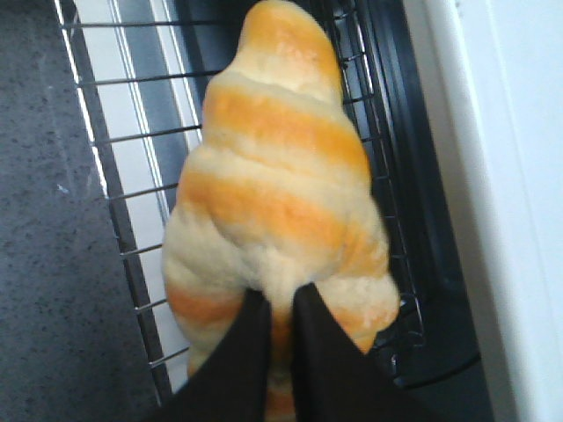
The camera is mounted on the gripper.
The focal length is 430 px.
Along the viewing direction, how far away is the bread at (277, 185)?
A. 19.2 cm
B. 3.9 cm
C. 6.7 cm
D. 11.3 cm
D

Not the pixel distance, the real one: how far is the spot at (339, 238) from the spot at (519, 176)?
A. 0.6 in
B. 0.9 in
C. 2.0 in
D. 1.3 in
C

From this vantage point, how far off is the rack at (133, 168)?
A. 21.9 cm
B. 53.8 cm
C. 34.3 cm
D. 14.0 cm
A

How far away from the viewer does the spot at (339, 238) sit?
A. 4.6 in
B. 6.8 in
A

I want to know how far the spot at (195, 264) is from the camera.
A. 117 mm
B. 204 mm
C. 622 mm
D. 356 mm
A

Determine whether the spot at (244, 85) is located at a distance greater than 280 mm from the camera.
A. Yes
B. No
B

